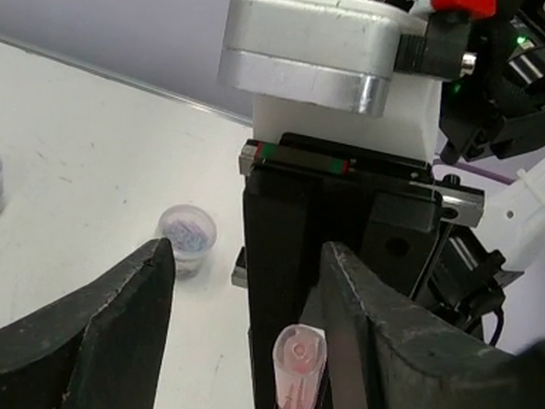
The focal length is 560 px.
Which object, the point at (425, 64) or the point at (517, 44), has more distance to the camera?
the point at (517, 44)
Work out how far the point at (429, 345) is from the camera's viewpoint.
0.079 m
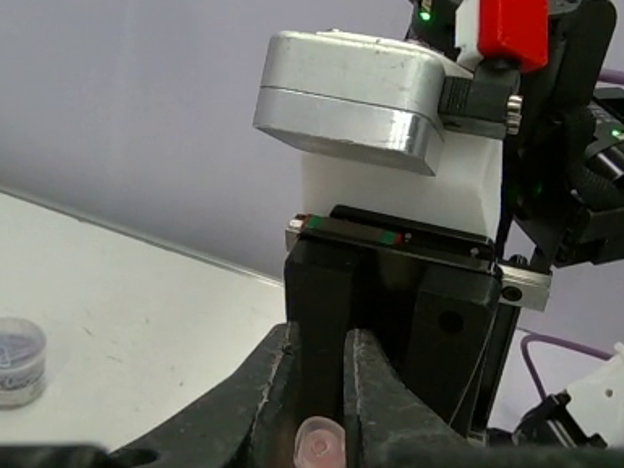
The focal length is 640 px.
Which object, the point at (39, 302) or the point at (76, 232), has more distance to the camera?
the point at (76, 232)
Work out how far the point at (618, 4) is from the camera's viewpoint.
0.594 m
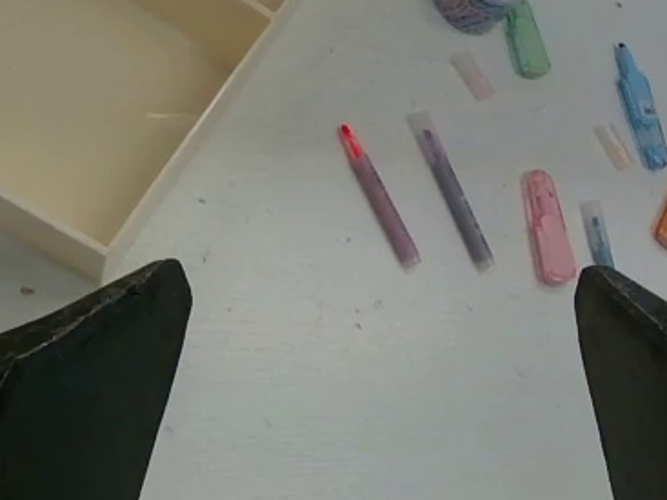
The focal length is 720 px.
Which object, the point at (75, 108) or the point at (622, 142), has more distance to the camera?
the point at (622, 142)
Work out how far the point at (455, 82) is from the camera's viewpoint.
0.525 m
